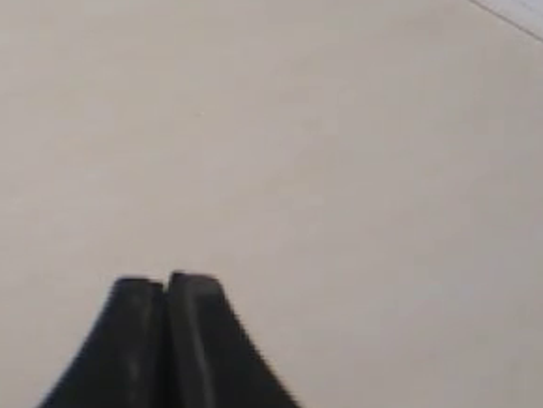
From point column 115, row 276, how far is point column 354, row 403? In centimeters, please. 11.0 centimeters
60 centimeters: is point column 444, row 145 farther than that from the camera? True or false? false
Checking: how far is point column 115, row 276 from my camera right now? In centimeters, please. 38.1 centimeters
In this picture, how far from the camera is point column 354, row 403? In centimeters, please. 33.3 centimeters
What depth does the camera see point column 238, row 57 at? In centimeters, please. 50.3 centimeters
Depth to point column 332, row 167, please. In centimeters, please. 42.8 centimeters
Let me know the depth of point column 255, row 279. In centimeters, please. 37.8 centimeters
